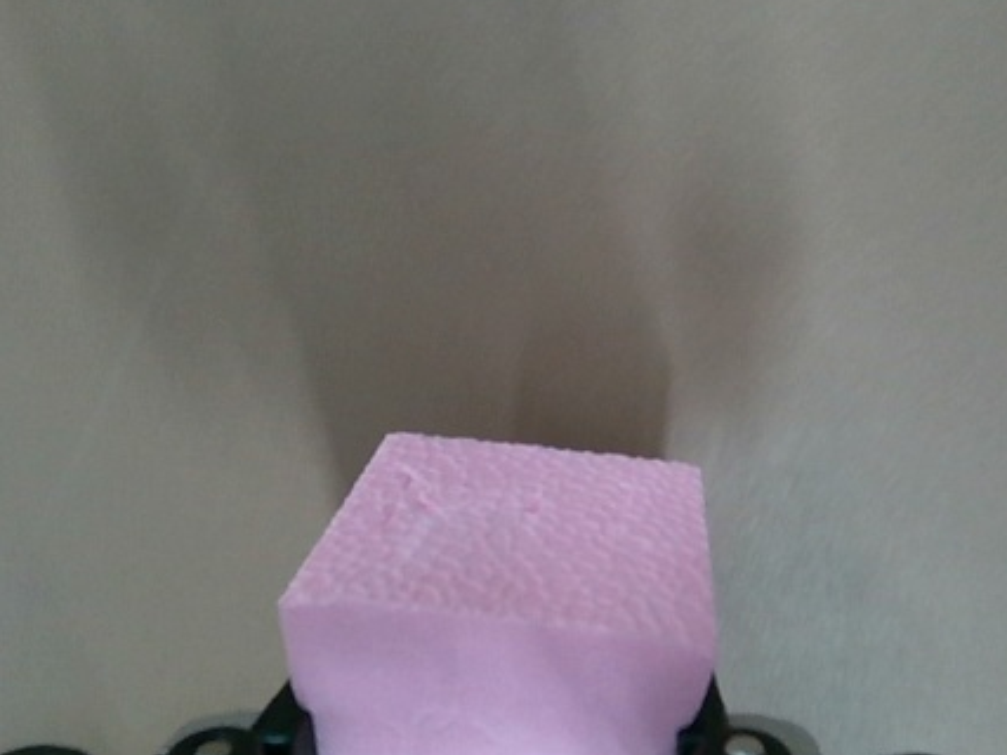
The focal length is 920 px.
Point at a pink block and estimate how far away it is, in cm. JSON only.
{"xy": [496, 616], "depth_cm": 12.1}
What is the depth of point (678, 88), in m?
0.175
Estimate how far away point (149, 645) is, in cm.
21.6
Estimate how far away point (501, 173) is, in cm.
18.2
